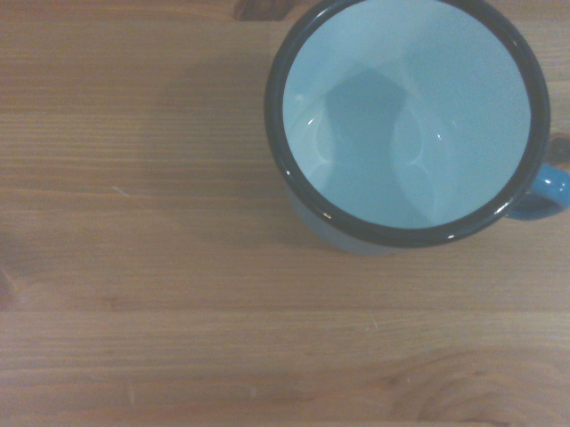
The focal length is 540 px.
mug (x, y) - column 410, row 116
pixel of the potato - Not in the image
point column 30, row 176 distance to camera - 25 centimeters
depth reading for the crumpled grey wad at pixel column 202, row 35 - Not in frame
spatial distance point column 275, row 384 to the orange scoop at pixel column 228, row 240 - No orange scoop in this image
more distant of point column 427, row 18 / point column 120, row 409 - Point column 120, row 409
